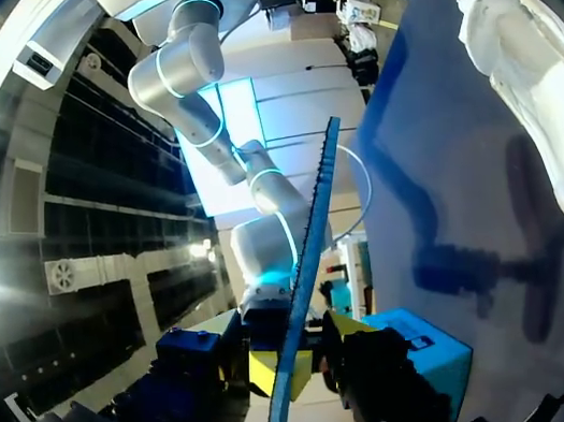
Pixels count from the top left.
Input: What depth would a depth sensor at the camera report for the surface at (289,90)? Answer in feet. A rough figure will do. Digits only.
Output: 7
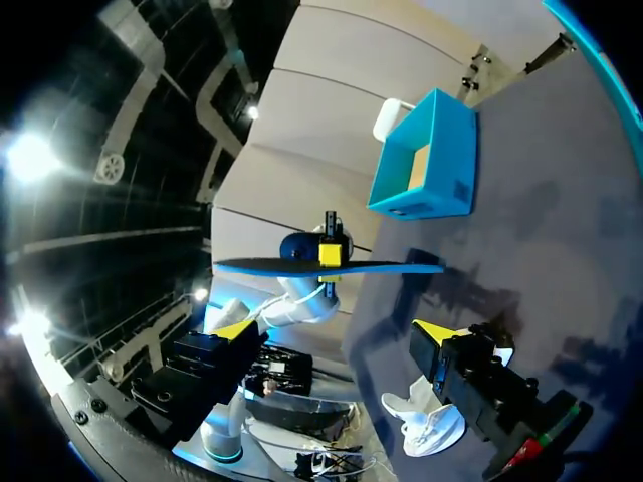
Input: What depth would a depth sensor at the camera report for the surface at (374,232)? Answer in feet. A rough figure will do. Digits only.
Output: 6
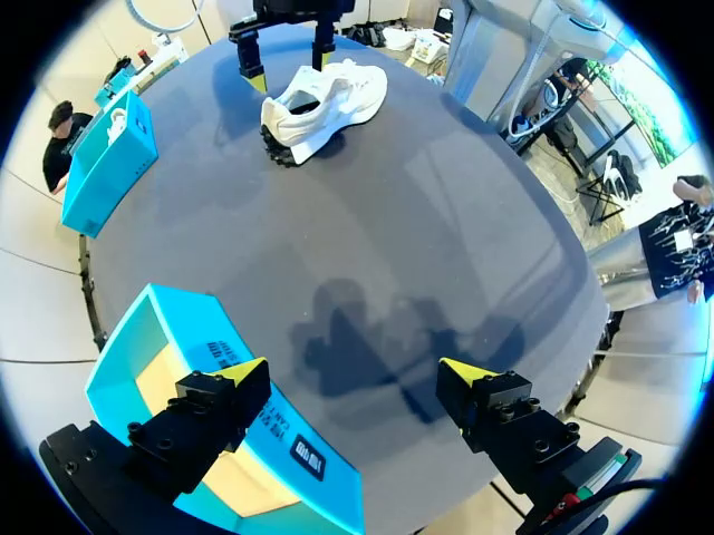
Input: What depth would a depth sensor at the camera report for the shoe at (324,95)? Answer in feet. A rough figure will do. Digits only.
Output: 1
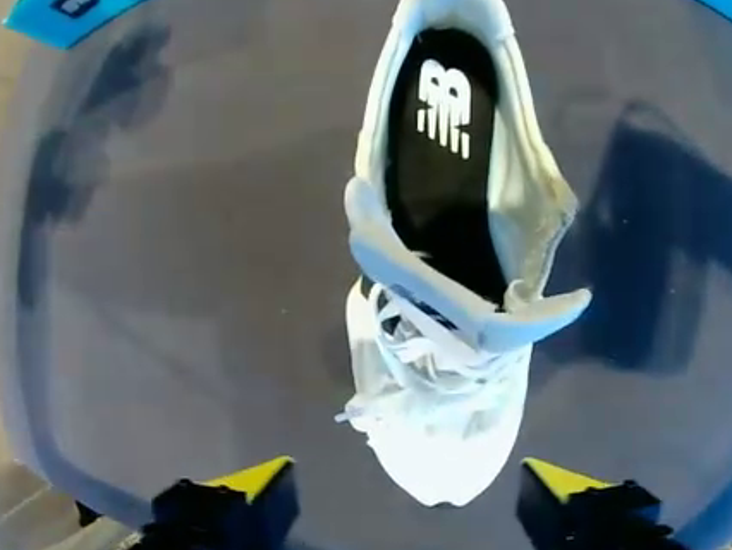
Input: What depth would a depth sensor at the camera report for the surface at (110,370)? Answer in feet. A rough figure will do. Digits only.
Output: 1
